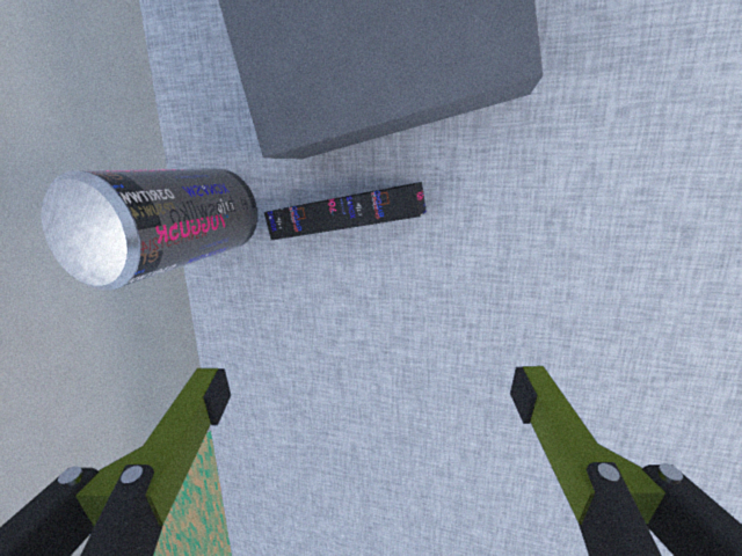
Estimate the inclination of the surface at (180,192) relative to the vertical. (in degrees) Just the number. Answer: 0
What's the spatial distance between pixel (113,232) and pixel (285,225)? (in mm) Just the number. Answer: 106
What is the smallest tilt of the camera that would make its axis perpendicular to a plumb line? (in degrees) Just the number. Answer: 67
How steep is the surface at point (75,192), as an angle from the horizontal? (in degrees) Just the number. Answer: 0
